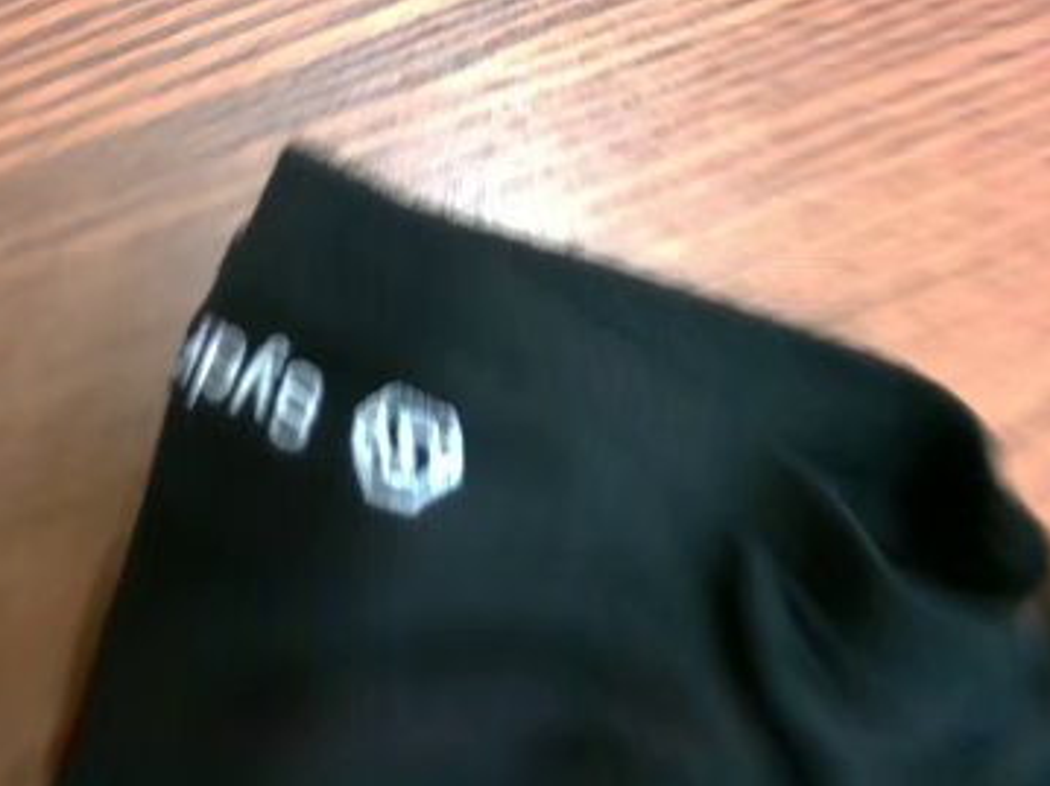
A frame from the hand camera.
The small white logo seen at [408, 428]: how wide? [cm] 1.8 cm
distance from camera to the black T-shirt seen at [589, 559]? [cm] 16.1 cm
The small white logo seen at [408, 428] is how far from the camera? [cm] 15.4 cm
